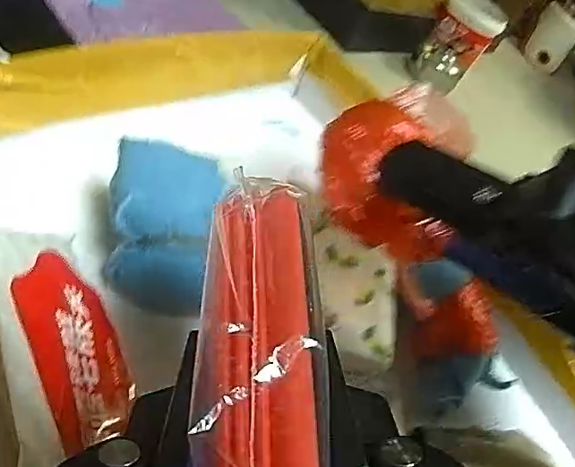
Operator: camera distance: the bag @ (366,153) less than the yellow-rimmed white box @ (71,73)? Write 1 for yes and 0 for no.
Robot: 1
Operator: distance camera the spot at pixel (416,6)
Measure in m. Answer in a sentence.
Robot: The depth is 2.066 m.
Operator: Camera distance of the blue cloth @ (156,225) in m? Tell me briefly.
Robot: 0.179 m or so.
